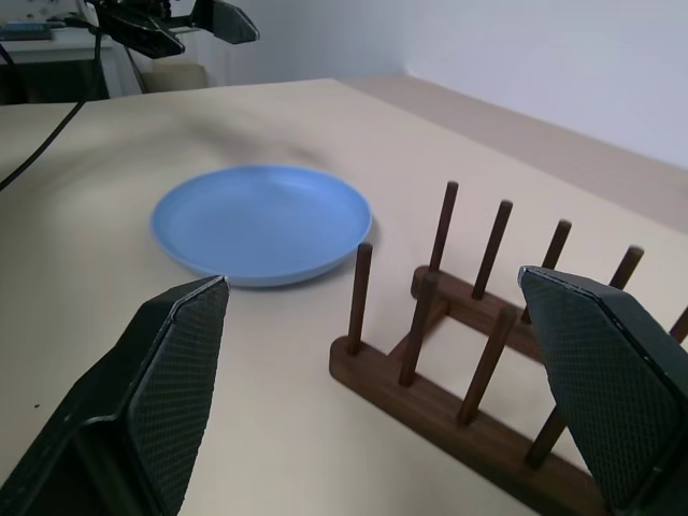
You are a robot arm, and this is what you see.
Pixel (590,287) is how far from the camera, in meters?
Roughly 0.081 m

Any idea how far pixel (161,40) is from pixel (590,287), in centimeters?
Roughly 37.5 cm

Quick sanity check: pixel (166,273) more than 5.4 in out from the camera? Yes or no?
Yes

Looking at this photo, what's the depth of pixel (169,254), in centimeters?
Roughly 31.4 cm

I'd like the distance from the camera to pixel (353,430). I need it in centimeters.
Roughly 22.9 cm

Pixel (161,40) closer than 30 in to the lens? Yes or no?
Yes

